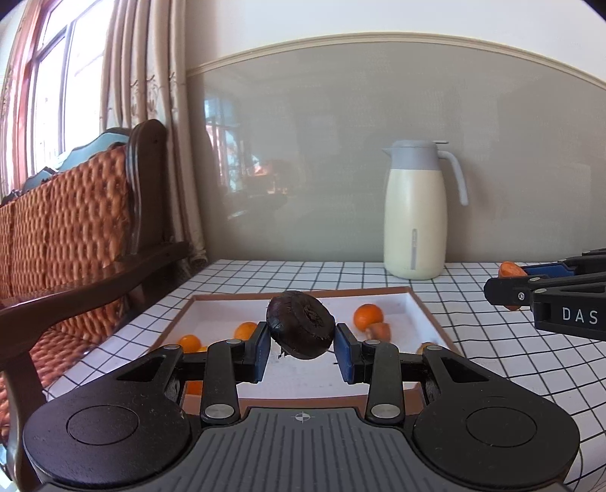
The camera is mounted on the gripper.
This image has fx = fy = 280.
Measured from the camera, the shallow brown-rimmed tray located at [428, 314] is 33.4 cm away.
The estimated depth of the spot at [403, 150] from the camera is 48.3 cm.
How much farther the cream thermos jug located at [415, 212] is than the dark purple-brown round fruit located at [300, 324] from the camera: 35.8 cm.
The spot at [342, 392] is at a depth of 27.5 cm.
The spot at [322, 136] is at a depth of 63.0 cm.
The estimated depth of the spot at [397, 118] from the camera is 57.5 cm.
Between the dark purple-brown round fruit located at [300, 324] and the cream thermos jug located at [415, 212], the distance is 43.3 cm.
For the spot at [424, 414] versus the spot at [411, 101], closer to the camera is the spot at [424, 414].
